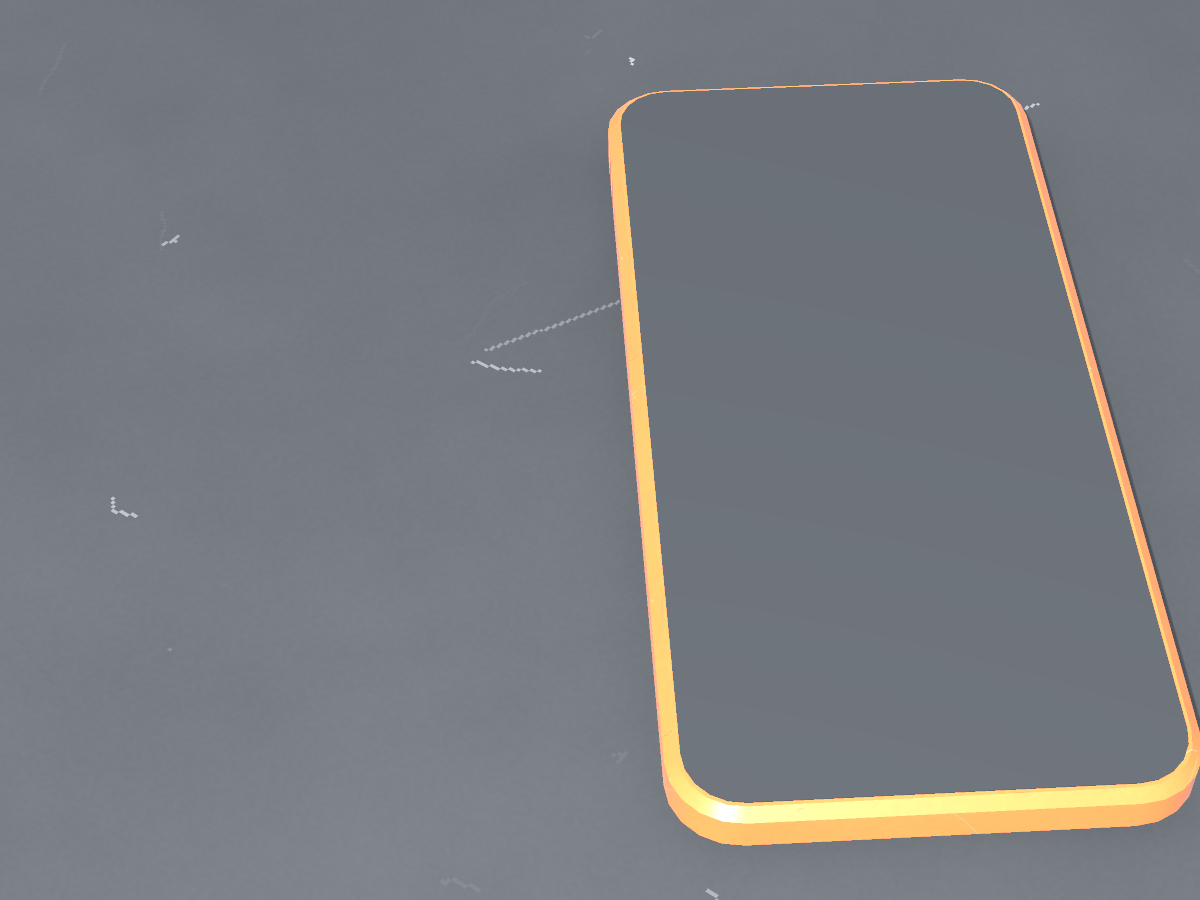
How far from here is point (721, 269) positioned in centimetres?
34.2

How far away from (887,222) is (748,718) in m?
0.10

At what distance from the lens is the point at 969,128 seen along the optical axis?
363 millimetres

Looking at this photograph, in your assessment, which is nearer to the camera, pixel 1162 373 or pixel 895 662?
pixel 895 662

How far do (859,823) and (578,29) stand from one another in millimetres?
169

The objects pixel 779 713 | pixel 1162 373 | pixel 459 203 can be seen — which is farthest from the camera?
pixel 459 203

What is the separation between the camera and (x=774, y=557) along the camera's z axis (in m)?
0.30

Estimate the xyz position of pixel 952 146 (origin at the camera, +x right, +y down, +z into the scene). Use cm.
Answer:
(5.6, -4.8, 36.0)

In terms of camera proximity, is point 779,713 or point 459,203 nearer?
point 779,713

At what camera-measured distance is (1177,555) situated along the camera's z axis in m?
0.32

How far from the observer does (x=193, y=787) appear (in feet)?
0.95

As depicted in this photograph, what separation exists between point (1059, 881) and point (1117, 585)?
0.04 meters

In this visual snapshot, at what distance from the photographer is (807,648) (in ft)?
0.96

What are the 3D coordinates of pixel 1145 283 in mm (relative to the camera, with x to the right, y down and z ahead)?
(84, -26, 351)

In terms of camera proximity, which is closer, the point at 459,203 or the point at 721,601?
the point at 721,601

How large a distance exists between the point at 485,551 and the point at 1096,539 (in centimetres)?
8.4

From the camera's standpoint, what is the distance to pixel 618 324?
1.133 ft

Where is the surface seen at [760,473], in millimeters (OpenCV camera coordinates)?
(22, 3, 314)

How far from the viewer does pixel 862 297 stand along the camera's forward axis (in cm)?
33.7

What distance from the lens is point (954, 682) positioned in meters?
0.29

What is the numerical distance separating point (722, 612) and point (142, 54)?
0.523ft

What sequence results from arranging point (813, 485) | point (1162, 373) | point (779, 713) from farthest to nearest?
point (1162, 373)
point (813, 485)
point (779, 713)

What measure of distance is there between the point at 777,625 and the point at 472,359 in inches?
2.81
